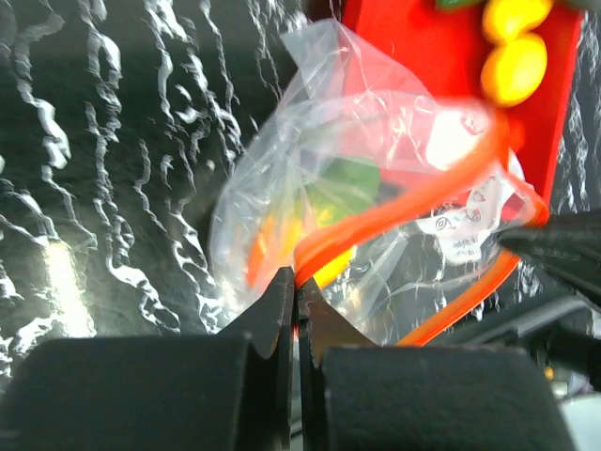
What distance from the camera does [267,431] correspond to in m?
0.07

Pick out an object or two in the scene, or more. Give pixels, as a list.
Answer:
- orange strip (404, 202)

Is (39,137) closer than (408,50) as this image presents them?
Yes

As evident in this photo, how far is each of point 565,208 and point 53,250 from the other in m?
0.67

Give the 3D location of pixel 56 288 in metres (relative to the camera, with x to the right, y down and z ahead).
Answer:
(-0.200, 0.049, 0.296)

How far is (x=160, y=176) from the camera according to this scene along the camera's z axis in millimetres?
325

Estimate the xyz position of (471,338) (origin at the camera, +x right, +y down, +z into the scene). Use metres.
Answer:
(0.234, 0.151, 0.500)

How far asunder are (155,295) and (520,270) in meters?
0.49

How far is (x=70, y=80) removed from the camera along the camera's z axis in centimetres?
29.3

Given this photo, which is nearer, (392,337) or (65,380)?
(65,380)

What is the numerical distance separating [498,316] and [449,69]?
34.2 centimetres

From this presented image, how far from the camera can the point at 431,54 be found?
0.43 meters

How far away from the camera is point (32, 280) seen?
28.9 cm

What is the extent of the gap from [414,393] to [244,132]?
0.34 metres

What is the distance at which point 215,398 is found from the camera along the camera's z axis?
33 millimetres

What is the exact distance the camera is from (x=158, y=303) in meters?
0.33

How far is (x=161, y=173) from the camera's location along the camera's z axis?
325 millimetres

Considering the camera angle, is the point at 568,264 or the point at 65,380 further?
the point at 568,264
